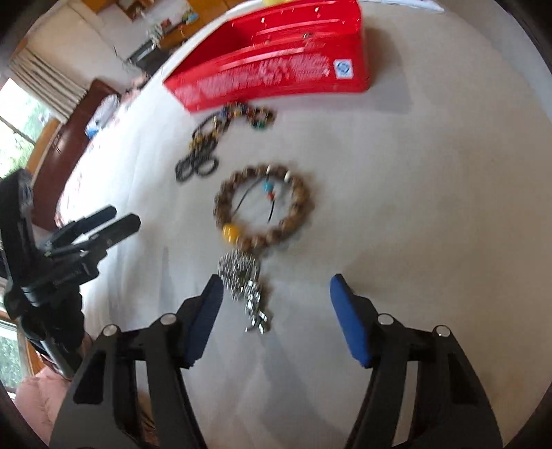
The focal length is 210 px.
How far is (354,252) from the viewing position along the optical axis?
0.129 m

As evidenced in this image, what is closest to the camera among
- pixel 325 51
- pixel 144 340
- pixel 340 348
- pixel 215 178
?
pixel 144 340

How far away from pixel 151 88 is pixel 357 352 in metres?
0.662

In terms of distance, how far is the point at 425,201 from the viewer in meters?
0.121

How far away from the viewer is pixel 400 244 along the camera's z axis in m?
0.120

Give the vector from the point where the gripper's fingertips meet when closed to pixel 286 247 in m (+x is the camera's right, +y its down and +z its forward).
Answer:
(0.006, -0.022, 0.017)

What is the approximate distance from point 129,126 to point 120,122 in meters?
0.126

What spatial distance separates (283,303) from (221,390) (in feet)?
0.297

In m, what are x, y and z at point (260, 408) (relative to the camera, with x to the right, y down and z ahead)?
(-0.012, 0.133, 0.111)

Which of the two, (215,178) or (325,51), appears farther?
(215,178)

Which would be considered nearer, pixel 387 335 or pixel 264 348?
pixel 387 335

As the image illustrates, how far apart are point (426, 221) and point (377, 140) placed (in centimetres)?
7.5

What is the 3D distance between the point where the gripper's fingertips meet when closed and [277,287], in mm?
11

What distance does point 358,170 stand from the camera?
5.73 inches

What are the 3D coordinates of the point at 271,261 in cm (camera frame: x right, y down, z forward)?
(-0.4, 2.5, 14.7)

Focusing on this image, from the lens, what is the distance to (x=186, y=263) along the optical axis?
0.564 ft

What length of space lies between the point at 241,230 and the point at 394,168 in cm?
12.6

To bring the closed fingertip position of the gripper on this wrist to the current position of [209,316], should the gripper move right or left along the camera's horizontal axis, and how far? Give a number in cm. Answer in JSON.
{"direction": "left", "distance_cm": 3.5}

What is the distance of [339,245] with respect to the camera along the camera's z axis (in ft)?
0.441

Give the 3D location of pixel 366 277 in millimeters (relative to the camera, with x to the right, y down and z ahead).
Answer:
(56, 32, 122)

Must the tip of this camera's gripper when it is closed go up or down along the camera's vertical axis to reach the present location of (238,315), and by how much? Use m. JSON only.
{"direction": "down", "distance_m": 0.028}

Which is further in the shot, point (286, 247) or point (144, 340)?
point (286, 247)

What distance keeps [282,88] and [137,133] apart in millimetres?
314

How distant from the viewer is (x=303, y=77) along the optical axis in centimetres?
16.9

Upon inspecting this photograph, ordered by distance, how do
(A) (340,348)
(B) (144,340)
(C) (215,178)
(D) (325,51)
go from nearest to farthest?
(B) (144,340)
(A) (340,348)
(D) (325,51)
(C) (215,178)

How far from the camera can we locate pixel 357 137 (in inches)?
6.07

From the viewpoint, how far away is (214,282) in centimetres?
11.1
